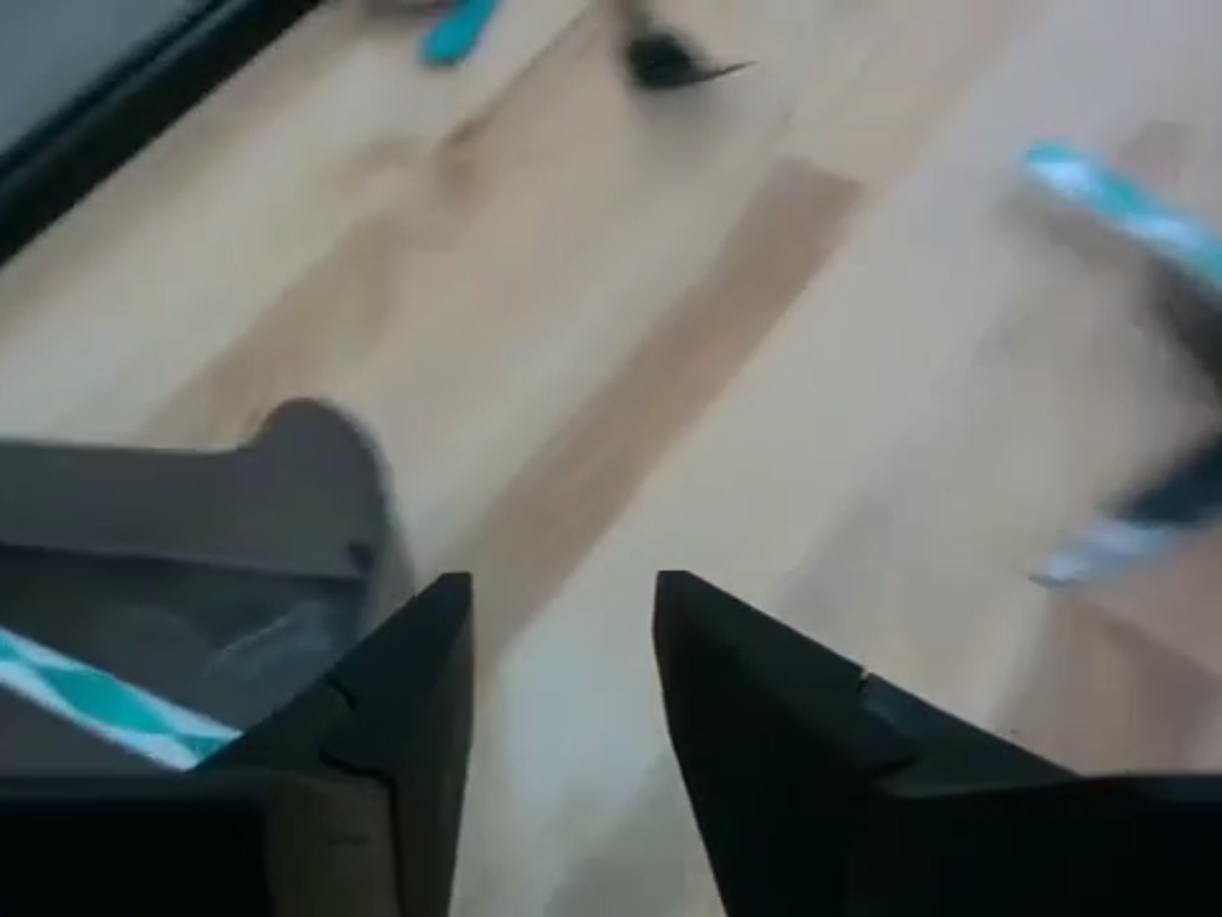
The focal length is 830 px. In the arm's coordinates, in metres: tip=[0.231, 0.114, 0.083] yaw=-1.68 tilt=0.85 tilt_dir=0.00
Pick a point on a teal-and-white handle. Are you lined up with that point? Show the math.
Teal-and-white handle: pixel (1060, 166)
Spot straight below the gripper: (585, 742)
Gap right in the picture: about 0.142 m
Gap up in the picture: about 0.147 m
Picture right, in the arm's axes = (cos(yaw), sin(yaw)) = (cos(-1.68), sin(-1.68)) = (-0.109, -0.994)
Picture up, in the arm's axes = (-sin(yaw), cos(yaw)) = (0.994, -0.109)
Move = gap right * picture right + gap up * picture up = 0.142 * (-0.109, -0.994) + 0.147 * (0.994, -0.109) = (0.131, -0.157) m
New position = tip + move = (0.231, 0.114) + (0.131, -0.157) = (0.362, -0.043) m
Length of the move = sqrt(0.131^2 + (-0.157)^2) = 0.204 m
Lined up (within 0.02 m)? 0.204 >= 0.02, so no
